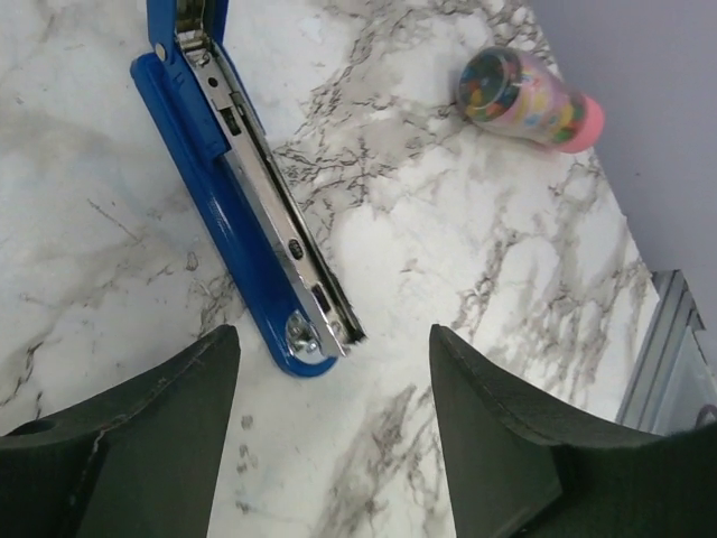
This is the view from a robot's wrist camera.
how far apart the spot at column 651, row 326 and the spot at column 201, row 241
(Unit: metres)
About 0.459 m.
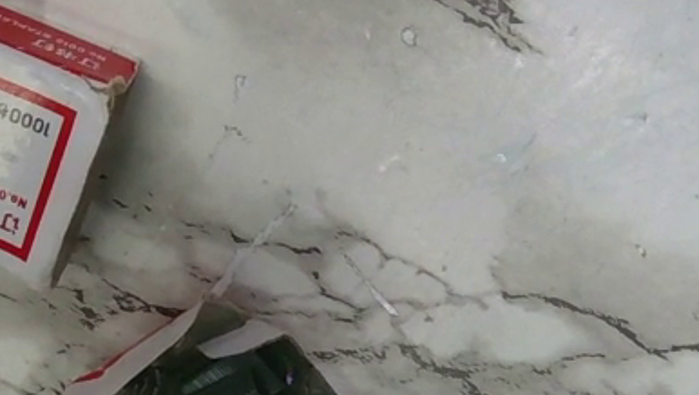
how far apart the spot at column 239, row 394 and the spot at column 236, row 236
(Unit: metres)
About 0.032 m.
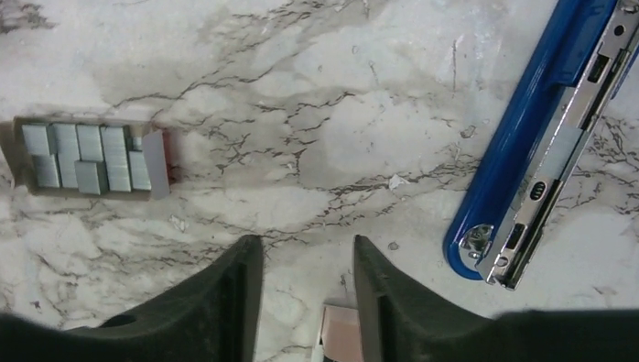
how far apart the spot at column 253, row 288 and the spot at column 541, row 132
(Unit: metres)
About 0.147 m.
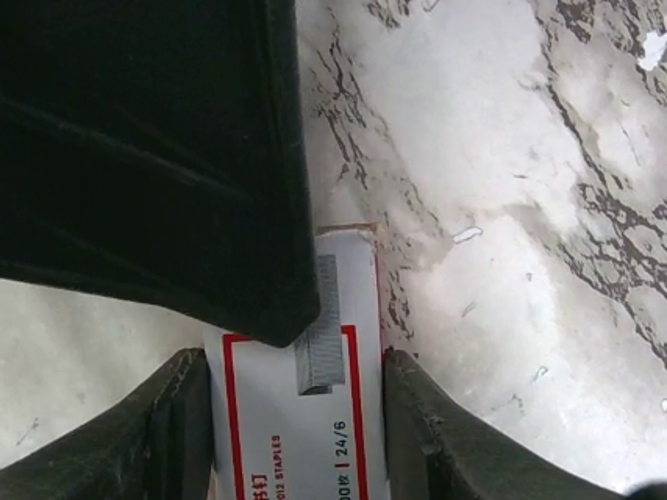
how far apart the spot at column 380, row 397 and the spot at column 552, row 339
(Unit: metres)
About 0.044 m.
